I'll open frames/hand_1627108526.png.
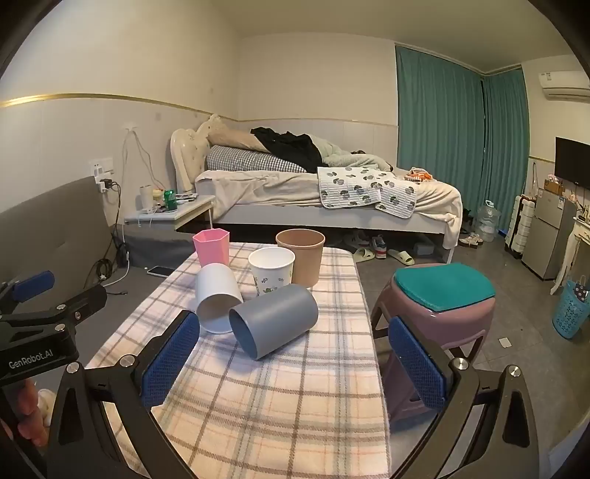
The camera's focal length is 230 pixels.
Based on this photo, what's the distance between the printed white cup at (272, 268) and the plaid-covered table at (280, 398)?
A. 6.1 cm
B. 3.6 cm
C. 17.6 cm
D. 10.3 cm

C

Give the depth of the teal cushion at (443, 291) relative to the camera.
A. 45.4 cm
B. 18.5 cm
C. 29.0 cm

A

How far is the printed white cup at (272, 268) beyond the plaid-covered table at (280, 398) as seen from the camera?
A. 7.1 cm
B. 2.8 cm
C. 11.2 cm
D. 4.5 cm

C

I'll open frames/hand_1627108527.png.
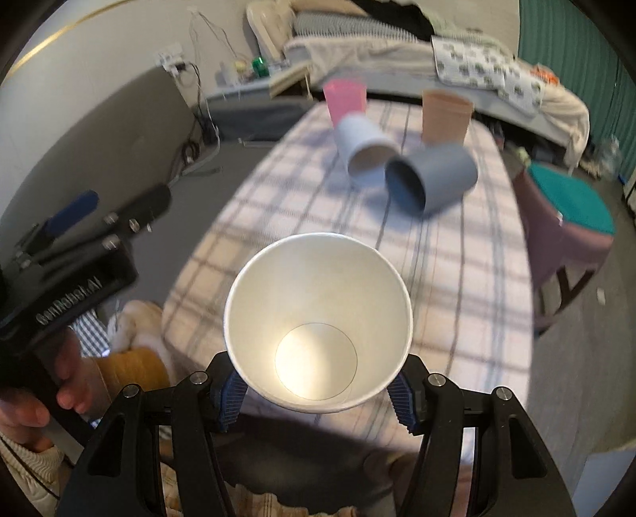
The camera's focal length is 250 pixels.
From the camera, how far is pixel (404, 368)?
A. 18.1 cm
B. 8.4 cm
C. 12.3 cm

B

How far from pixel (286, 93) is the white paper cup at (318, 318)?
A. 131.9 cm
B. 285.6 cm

A

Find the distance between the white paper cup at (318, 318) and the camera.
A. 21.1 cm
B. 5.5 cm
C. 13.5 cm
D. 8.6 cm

C

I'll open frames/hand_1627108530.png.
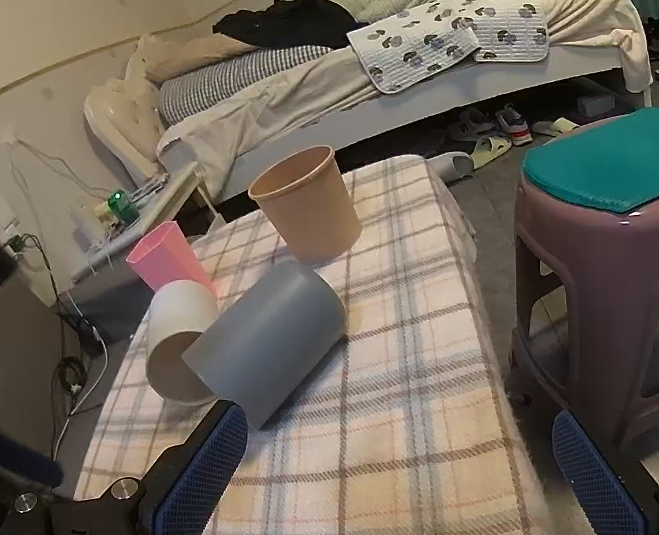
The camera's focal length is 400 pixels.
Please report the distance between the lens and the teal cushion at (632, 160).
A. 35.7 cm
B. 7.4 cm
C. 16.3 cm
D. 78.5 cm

A

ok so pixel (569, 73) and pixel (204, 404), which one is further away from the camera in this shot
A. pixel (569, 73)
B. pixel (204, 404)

A

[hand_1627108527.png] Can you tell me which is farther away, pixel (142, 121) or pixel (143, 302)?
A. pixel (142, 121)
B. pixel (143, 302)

A

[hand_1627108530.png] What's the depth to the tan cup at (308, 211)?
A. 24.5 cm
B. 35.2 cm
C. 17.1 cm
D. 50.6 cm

B

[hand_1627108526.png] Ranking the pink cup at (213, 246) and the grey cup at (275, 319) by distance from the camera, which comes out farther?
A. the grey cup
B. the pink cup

B

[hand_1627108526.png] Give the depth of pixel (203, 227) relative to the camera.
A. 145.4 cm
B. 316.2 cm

A

